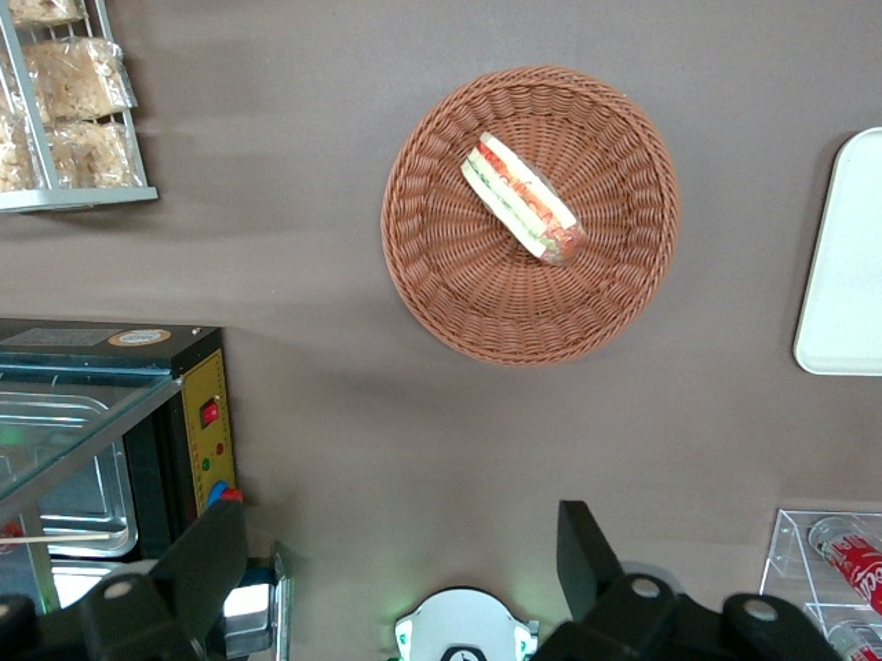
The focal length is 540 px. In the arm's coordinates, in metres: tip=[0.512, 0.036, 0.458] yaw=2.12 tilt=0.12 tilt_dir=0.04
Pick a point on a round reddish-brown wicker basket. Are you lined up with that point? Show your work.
Round reddish-brown wicker basket: at (443, 277)
Where the gripper would land: (453, 278)
Gap right in the picture ≈ -0.012 m
Gap up in the picture ≈ 0.001 m
Picture right, in the arm's axes = (cos(yaw), sin(yaw)) = (cos(2.12), sin(2.12)) = (-0.522, 0.853)
Picture up, in the arm's axes = (-sin(yaw), cos(yaw)) = (-0.853, -0.522)
Move = gap right × picture right + gap up × picture up = -0.012 × (-0.522, 0.853) + 0.001 × (-0.853, -0.522) = (0.005, -0.011) m
Target = tip + move = (0.512, 0.036) + (0.005, -0.011) = (0.517, 0.025) m
Length of the move = √(0.005² + (-0.011)²) = 0.012 m
Lined up (within 0.02 m)? 0.012 < 0.02, so yes
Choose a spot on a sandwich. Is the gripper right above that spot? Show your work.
Sandwich: at (520, 198)
Where the gripper would land: (453, 278)
Gap right in the picture ≈ 0.064 m
Gap up in the picture ≈ 0.087 m
Picture right, in the arm's axes = (cos(yaw), sin(yaw)) = (cos(2.12), sin(2.12)) = (-0.522, 0.853)
Picture up, in the arm's axes = (-sin(yaw), cos(yaw)) = (-0.853, -0.522)
Move = gap right × picture right + gap up × picture up = 0.064 × (-0.522, 0.853) + 0.087 × (-0.853, -0.522) = (-0.108, 0.009) m
Target = tip + move = (0.512, 0.036) + (-0.108, 0.009) = (0.404, 0.045) m
Length of the move = √((-0.108)² + 0.009²) = 0.108 m
Lined up (within 0.02 m)? 0.108 ≥ 0.02, so no
